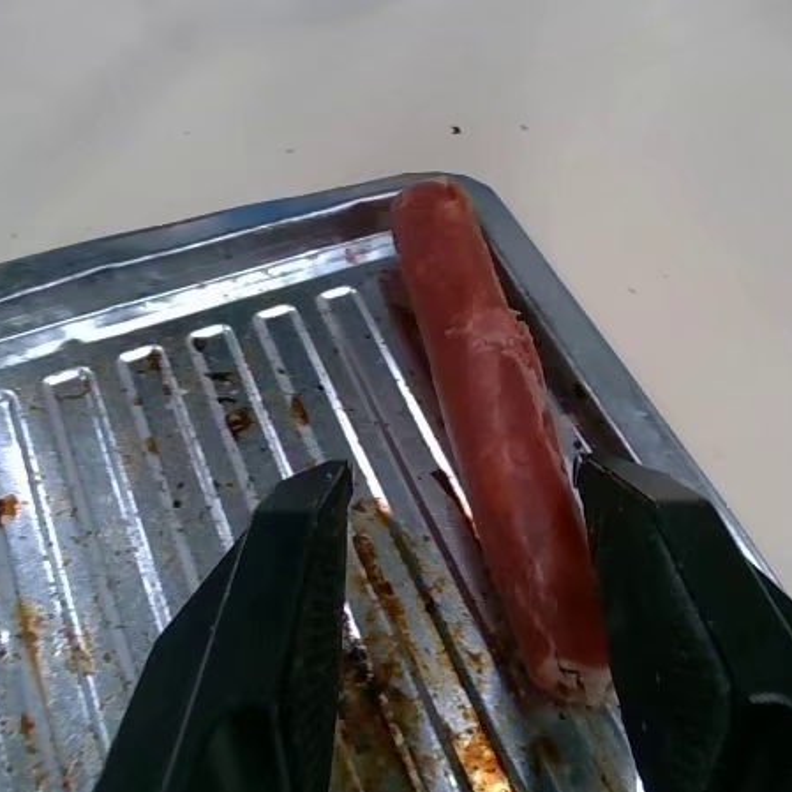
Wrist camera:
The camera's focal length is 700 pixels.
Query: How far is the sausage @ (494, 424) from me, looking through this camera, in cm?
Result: 11.2
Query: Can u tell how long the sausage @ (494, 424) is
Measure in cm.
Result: 10.1
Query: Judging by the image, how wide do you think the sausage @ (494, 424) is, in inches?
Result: 0.7
